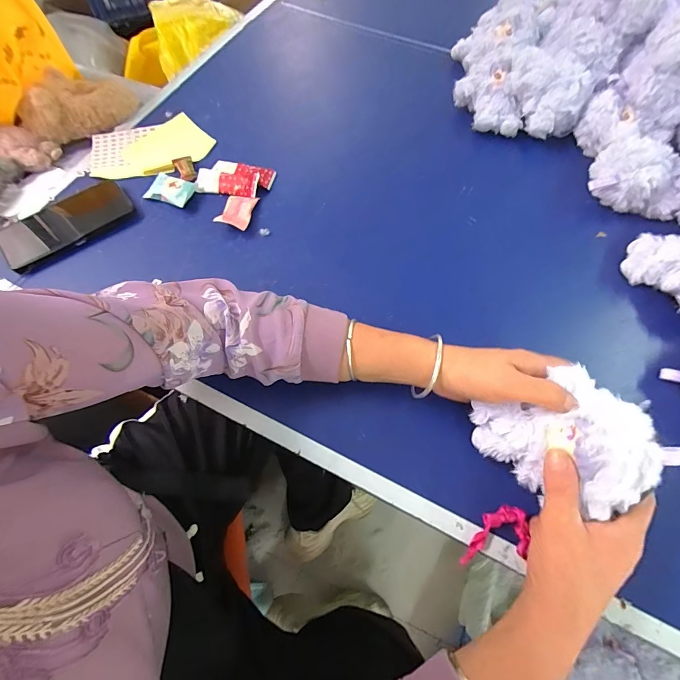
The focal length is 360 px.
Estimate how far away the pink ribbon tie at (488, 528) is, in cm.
33.6
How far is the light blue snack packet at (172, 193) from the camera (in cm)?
51.0
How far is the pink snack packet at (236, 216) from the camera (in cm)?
49.8
